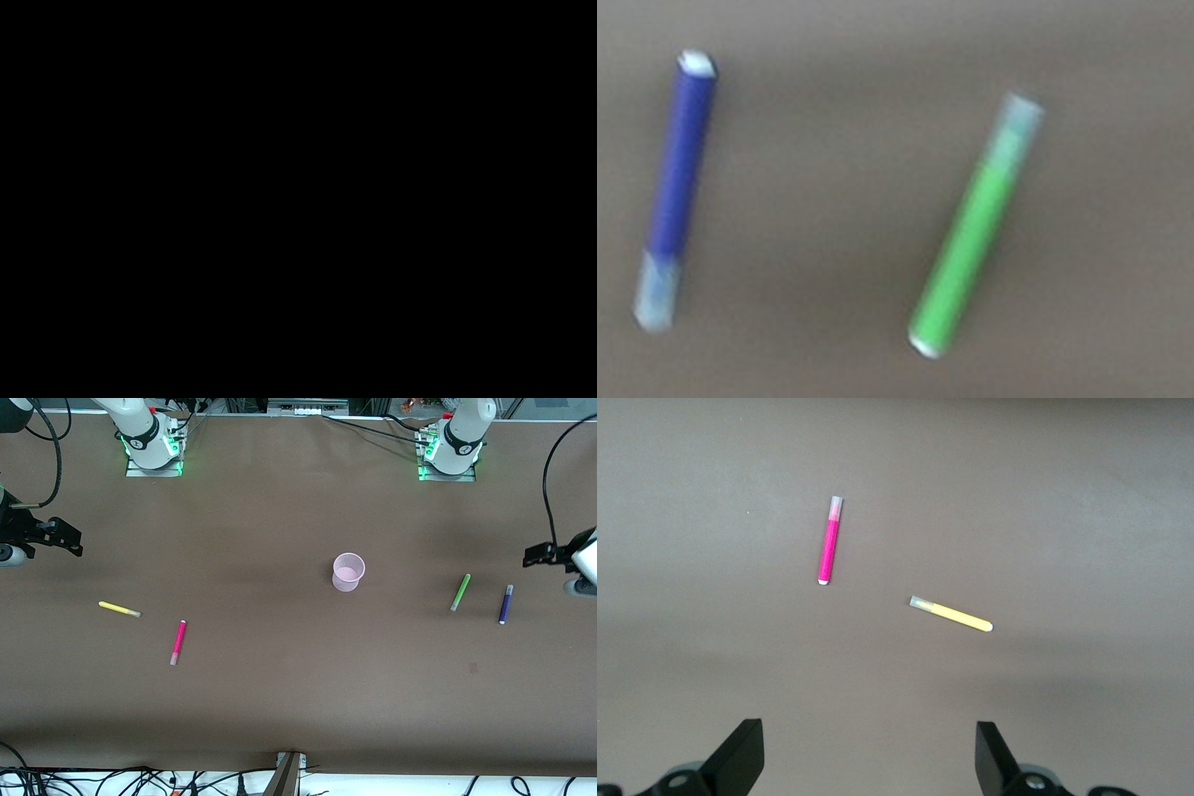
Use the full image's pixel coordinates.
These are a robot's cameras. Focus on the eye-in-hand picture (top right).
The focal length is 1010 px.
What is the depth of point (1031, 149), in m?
0.468
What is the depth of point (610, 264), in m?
0.479
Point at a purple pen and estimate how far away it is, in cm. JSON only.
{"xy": [673, 188], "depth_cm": 46.2}
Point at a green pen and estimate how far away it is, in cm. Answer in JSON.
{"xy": [975, 224], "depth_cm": 46.9}
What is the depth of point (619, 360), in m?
0.493
